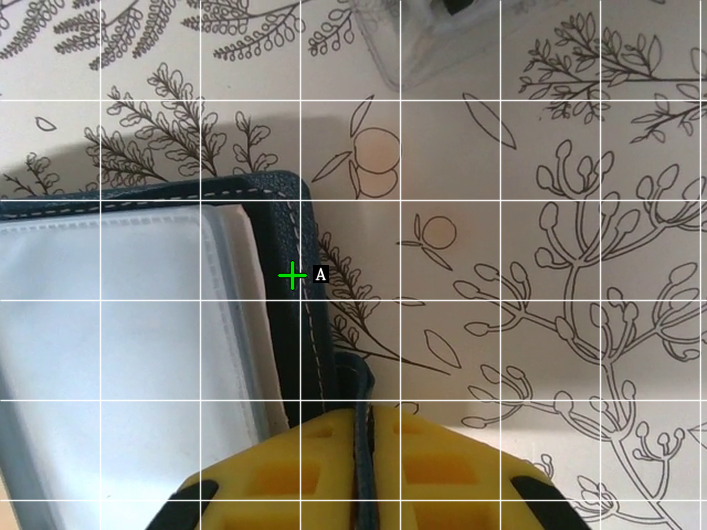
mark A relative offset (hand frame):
0.013 m to the left; 0.037 m up; 0.000 m forward
